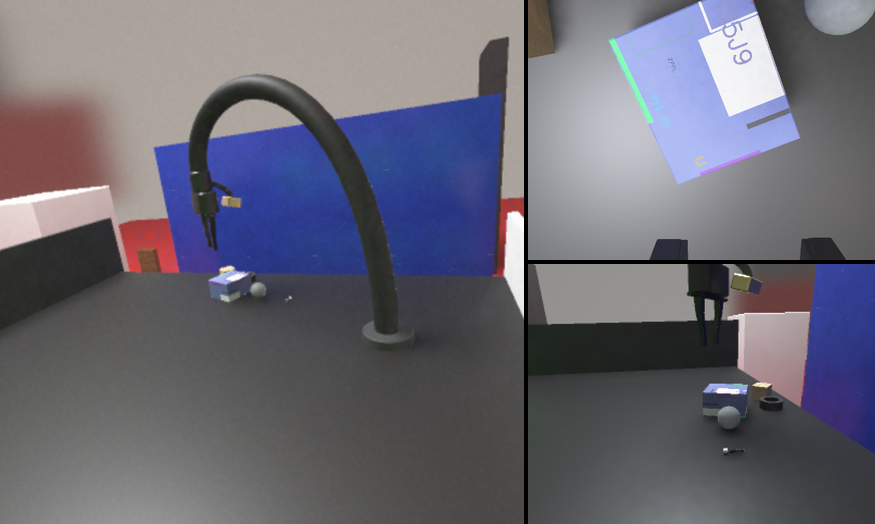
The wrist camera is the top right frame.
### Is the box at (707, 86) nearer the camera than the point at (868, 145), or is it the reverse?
The box at (707, 86)

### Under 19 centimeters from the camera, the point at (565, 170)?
Nope

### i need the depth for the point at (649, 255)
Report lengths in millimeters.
About 268 millimeters

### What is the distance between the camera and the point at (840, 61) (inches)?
About 8.8 inches

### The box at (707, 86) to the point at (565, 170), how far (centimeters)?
About 13.1 centimeters

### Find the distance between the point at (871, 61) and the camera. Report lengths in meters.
About 0.223 meters

